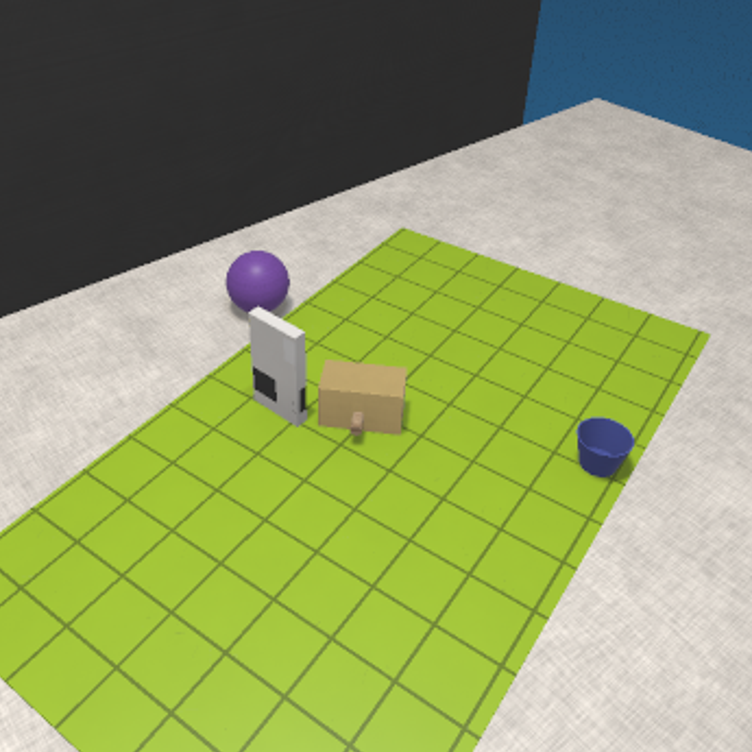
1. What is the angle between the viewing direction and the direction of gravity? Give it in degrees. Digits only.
50
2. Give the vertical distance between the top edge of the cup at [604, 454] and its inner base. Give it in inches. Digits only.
1
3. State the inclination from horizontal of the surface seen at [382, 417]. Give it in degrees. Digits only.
90
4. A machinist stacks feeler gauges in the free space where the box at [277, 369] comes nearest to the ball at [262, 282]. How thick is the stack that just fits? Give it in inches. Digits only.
4
